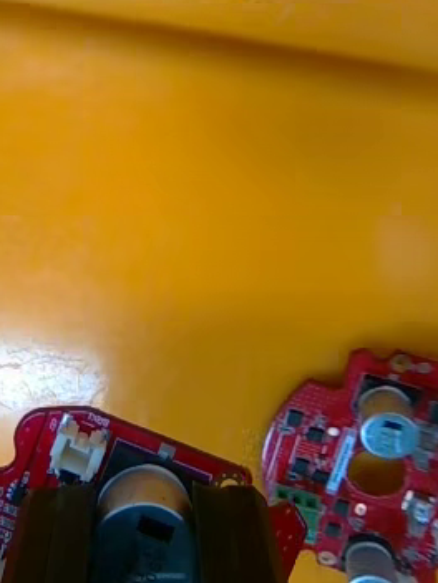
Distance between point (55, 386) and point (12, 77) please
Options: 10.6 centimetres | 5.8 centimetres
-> 10.6 centimetres
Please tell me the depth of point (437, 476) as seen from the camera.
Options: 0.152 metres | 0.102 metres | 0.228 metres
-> 0.228 metres
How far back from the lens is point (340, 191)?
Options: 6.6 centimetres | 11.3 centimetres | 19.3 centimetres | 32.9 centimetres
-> 19.3 centimetres
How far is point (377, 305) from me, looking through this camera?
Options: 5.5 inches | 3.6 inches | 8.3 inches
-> 8.3 inches
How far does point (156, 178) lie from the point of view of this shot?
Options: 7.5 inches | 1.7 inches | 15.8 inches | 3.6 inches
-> 7.5 inches
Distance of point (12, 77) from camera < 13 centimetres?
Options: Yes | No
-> No
